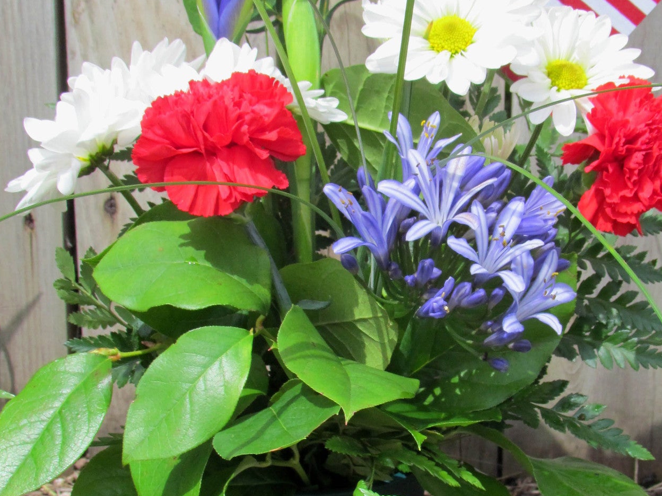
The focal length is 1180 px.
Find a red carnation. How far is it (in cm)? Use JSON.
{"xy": [219, 141], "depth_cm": 49.2}
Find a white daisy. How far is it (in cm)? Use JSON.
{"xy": [97, 117], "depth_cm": 54.9}
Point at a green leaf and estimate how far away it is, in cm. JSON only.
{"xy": [185, 267], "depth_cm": 52.5}
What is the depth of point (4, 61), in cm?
81.1
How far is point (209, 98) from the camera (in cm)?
49.6
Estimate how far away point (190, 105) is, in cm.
49.7
